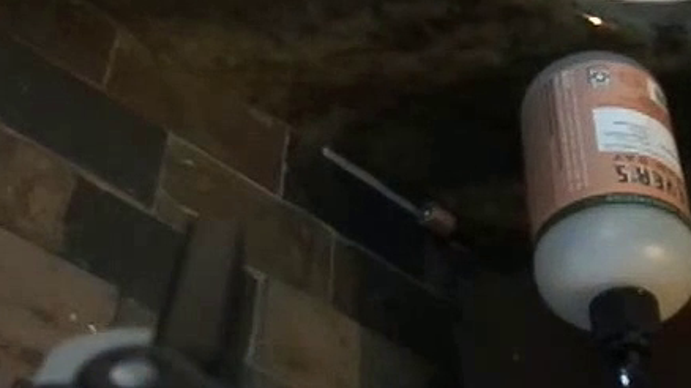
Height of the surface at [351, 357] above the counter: 116 millimetres
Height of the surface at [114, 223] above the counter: 114 millimetres
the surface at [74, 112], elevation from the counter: 71 millimetres
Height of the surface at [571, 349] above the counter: 109 millimetres
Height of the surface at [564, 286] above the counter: 123 millimetres
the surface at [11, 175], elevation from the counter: 119 millimetres
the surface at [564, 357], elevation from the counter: 115 millimetres
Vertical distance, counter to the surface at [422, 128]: 0 millimetres
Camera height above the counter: 425 millimetres
